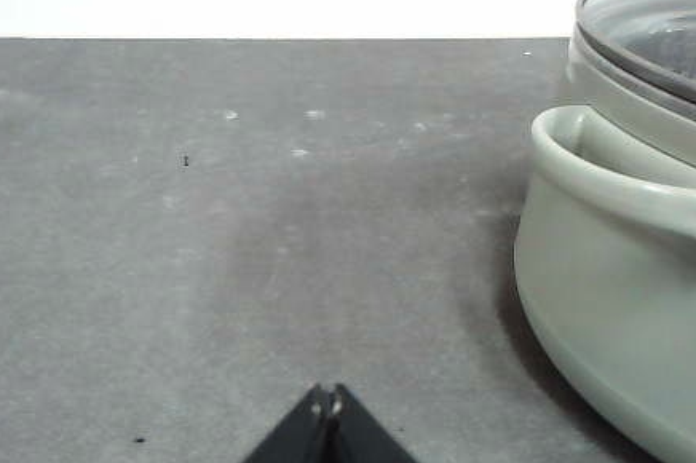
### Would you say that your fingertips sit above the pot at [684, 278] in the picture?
No.

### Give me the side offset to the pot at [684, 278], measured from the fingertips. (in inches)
Right 4.2 inches.

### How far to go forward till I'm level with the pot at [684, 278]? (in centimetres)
About 8.6 centimetres.

